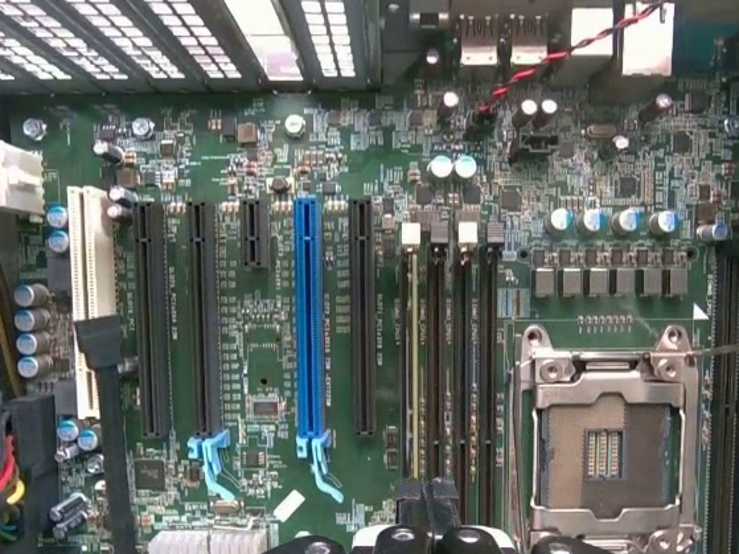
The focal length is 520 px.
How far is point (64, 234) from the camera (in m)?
0.194
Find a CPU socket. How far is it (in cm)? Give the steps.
Position in the image: (610, 443)
Edges: (533, 448), (697, 448)
Size in pixels = 697 - 533 = 164 px
Real size ≈ 6.7 cm
Distance from the camera = focal length * real size / size in pixels = 520 * 6.7 / 164 = 21.2 cm
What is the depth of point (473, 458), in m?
0.207
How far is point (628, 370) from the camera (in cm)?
20.3
